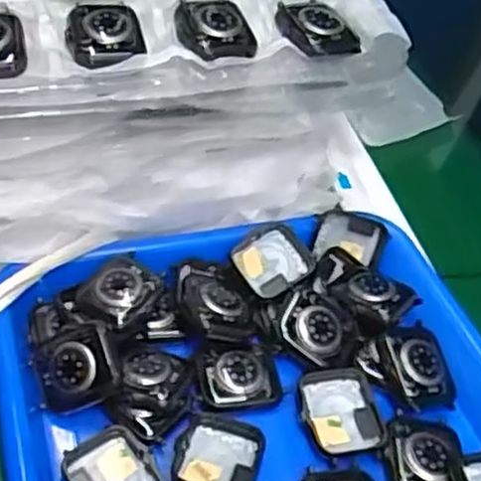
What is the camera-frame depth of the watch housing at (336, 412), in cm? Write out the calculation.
Edges: (341, 369), (341, 456)
Real size across the view ≈ 4.4 cm
Apparent size = 456 - 369 = 87 px
Focal length ≈ 720 px
Depth = focal length × real size / apparent size = 720 × 4.4 / 87 = 36.4 cm
